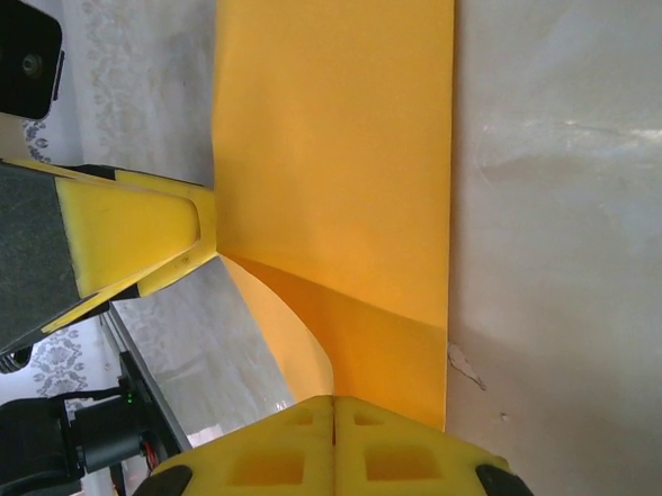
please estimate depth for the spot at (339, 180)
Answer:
around 12.0 cm
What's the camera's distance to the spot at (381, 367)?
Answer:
around 11.7 cm
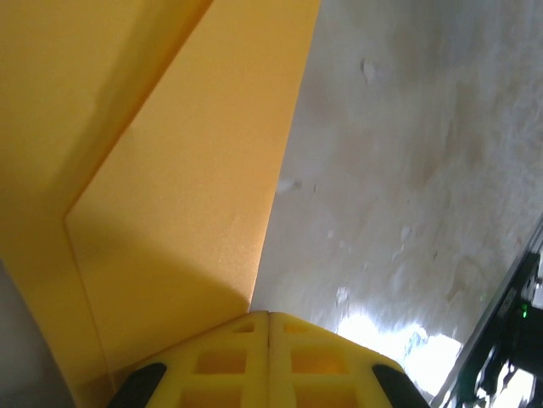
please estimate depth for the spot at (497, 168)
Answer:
around 22.8 cm
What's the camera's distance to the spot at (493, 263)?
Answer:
around 26.7 cm
